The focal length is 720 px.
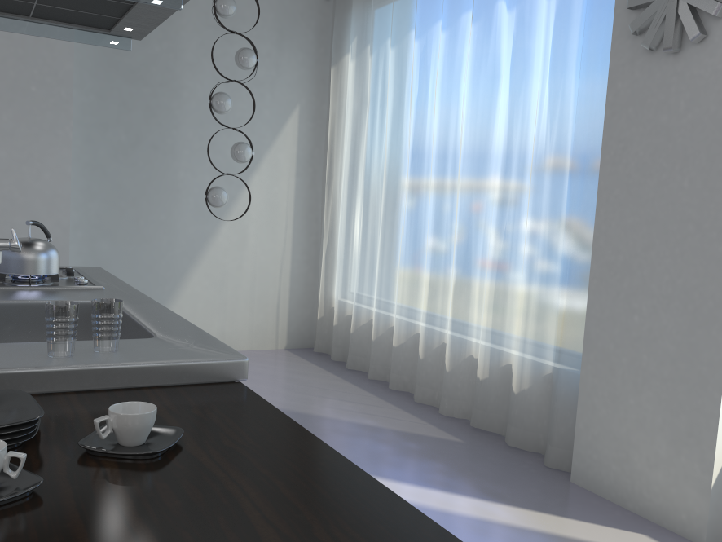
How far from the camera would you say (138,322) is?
212cm

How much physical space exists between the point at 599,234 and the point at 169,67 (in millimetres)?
3763

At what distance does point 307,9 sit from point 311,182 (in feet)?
4.80

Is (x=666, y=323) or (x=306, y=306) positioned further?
(x=306, y=306)

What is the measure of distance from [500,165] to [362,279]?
1.79 metres

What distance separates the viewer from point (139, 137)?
5652 mm

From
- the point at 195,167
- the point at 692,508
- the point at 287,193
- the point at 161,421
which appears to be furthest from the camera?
the point at 287,193

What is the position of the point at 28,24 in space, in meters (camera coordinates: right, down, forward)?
(-1.50, -1.11, 3.29)

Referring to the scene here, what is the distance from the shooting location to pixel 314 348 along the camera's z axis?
6253 mm

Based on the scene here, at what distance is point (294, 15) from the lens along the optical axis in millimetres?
6152

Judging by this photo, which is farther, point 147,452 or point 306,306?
point 306,306

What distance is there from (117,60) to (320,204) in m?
2.03

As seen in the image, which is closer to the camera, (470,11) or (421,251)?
(470,11)

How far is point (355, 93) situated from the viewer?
5.75 meters

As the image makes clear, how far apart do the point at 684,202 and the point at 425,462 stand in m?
1.77

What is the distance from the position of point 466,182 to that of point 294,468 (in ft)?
11.3

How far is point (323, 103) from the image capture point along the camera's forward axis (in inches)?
251

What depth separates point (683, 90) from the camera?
10.00ft

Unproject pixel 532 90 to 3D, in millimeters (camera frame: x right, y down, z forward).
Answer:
(951, -998, 4016)

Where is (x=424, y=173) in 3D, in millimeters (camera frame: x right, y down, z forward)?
(431, -667, 4941)

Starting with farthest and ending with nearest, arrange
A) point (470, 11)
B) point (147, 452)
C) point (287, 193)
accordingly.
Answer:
point (287, 193) → point (470, 11) → point (147, 452)

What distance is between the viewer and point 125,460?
1.16m

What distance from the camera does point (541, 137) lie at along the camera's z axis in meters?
3.86
